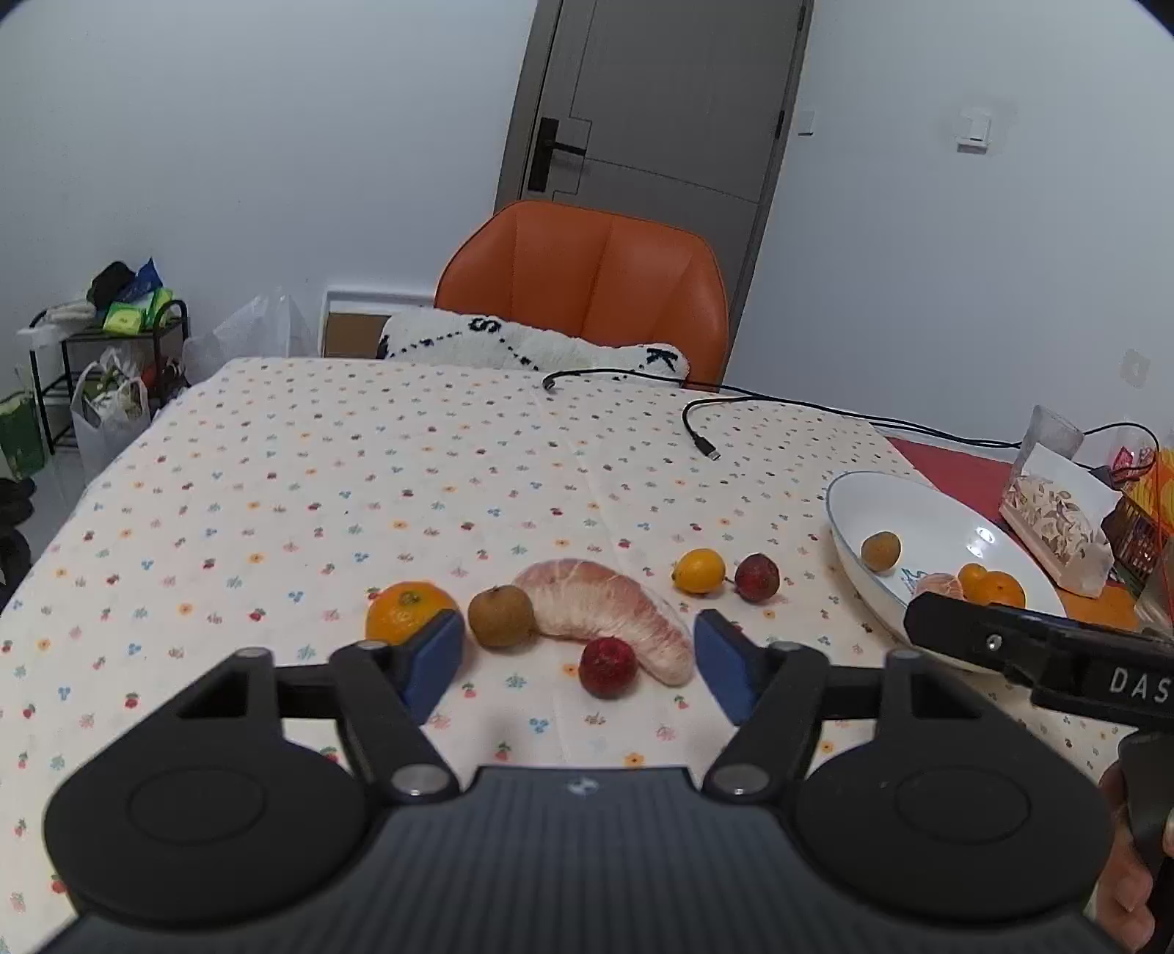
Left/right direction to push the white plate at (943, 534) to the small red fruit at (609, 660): left.
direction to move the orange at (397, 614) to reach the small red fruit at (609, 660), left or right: right
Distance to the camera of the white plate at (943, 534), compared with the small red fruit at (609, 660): farther.
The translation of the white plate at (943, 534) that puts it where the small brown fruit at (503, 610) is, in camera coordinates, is 32.1 cm left, 1.4 cm down and 14.6 cm back.
